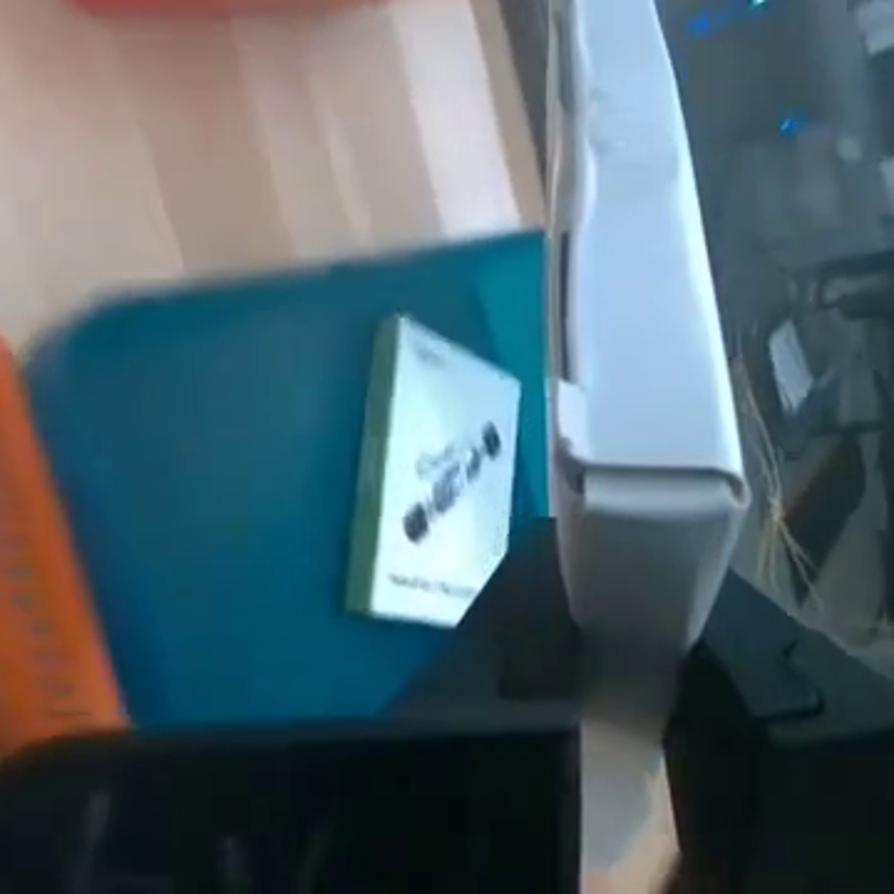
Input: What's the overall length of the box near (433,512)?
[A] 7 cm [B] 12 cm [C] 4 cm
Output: [B] 12 cm
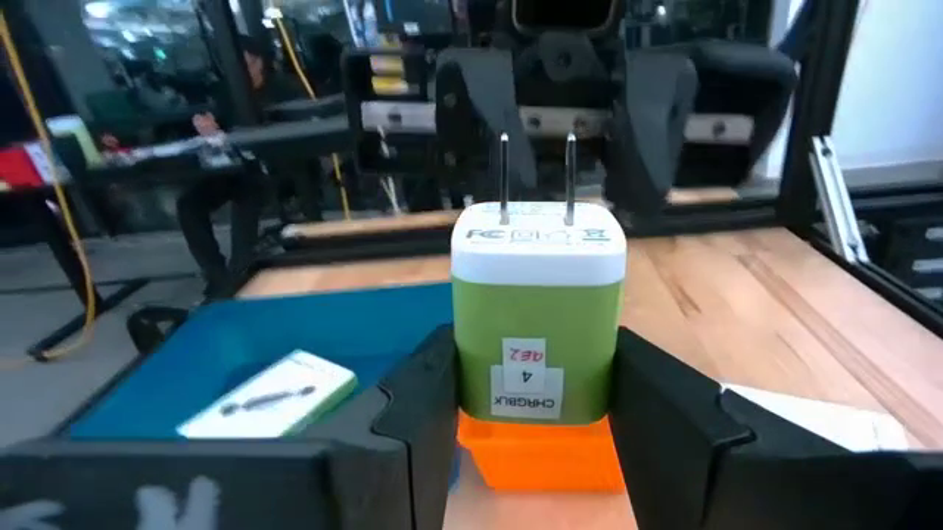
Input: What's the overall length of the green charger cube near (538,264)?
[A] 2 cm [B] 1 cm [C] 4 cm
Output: [C] 4 cm
